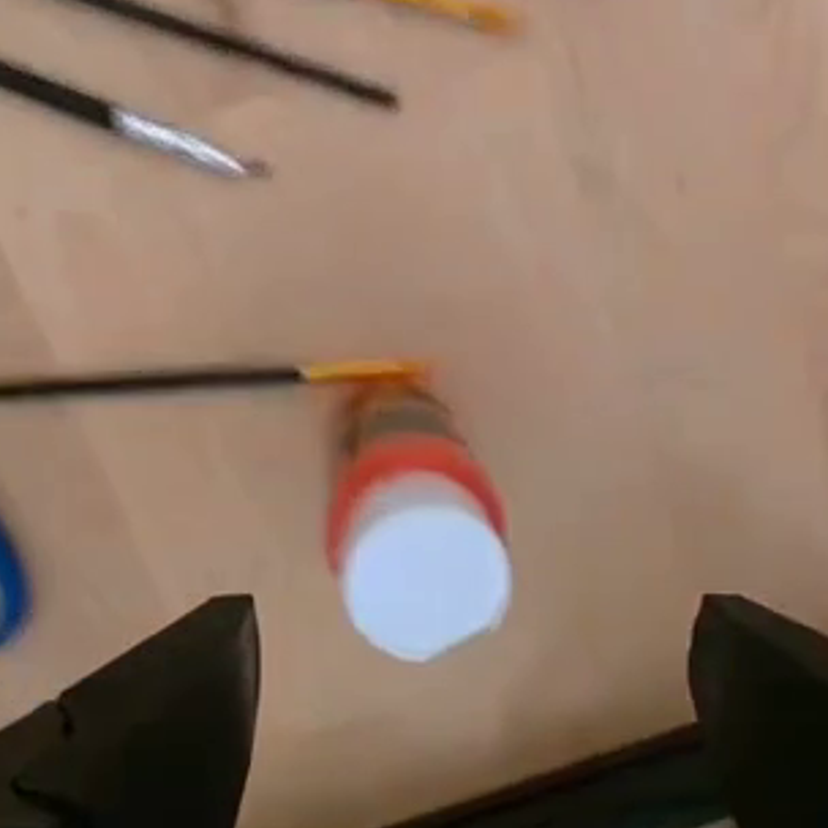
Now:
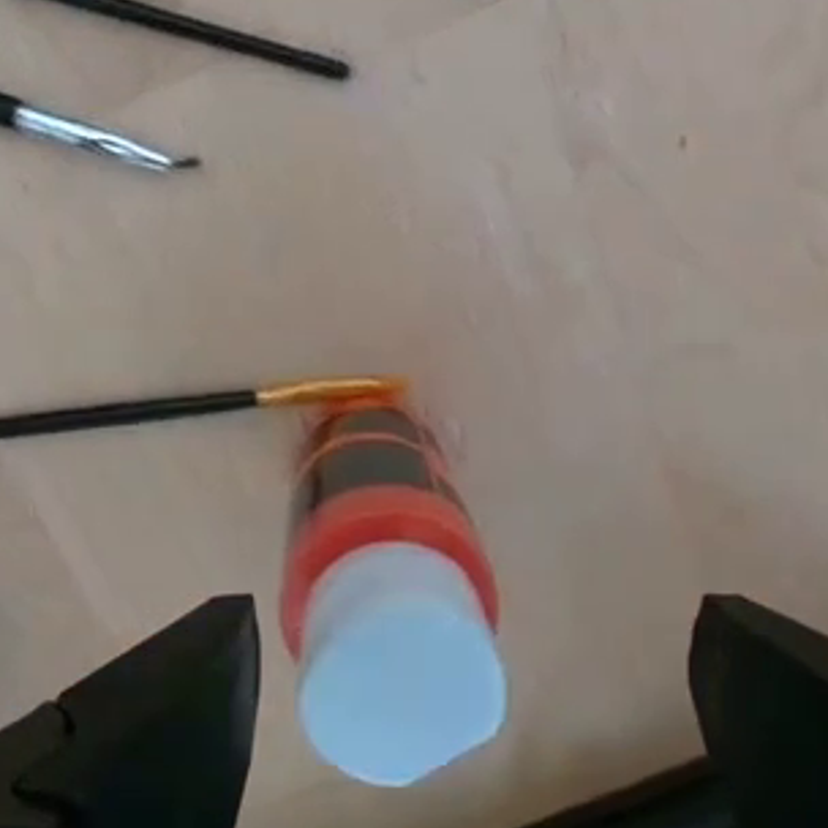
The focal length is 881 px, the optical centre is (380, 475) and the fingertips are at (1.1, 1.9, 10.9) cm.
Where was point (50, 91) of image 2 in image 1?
[141, 99]
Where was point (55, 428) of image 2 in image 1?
[121, 391]
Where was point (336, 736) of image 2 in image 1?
[376, 612]
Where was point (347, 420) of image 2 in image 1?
[379, 397]
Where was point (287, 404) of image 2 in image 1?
[326, 383]
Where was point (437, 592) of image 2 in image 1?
[455, 507]
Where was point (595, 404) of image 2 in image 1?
[597, 402]
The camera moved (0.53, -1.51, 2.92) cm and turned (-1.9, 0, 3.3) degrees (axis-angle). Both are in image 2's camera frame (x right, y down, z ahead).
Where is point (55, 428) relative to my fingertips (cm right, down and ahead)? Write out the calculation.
Same point in image 1: (121, 391)
Lens distortion: small
Without the rotation = (121, 391) rotated by (1.9, 0, -3.3) degrees = (115, 377)
Parallax in x = 115 − 55 = 60 px
Pixels from centre = 115 − 380 = -265 px
Depth = (focal length × move right − pixels from centre × move ahead) ÷ parallax = (881 × 0.53 − (-265) × 2.92) ÷ 60 = (466.93 − (-773.8)) ÷ 60 = 1240.73 ÷ 60 = 20.7 cm
Right of the camera = (x − centre x) × depth ÷ focal length = (55 − 380) × 20.7 ÷ 881 = -7.6 cm
Down from the camera = (y − centre y) × depth ÷ focal length = (428 − 475) × 20.7 ÷ 881 = -1.1 cm
From the fingertips = (right, down, depth) − fingertips = (-7.6, -1.1, 20.7) − (1.1, 1.9, 10.9) = (-8.7, -3.0, 9.8) cm
Between the fingers? no
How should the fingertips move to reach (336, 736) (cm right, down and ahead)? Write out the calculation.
Same point in image 1: (376, 612)
Lens distortion: small
Without the rotation = (376, 612) rotated by (1.9, 0, -3.3) degrees = (383, 582)
Parallax in y = 582 − 736 = -154 px
Pixels from centre = 582 − 475 = 107 px
Depth = (focal length × move down − pixels from centre × move ahead) ÷ parallax = (881 × (-1.51) − 107 × 2.92) ÷ (-154) = (-1330.31 − 312.44) ÷ (-154) = -1642.75 ÷ (-154) = 10.7 cm
Right of the camera = (x − centre x) × depth ÷ focal length = (336 − 380) × 10.7 ÷ 881 = -0.5 cm
Down from the camera = (y − centre y) × depth ÷ focal length = (736 − 475) × 10.7 ÷ 881 = 3.2 cm
From the fingertips = (right, down, depth) − fingertips = (-0.5, 3.2, 10.7) − (1.1, 1.9, 10.9) = (-1.6, 1.3, -0.2) cm
Between the fingers? maybe
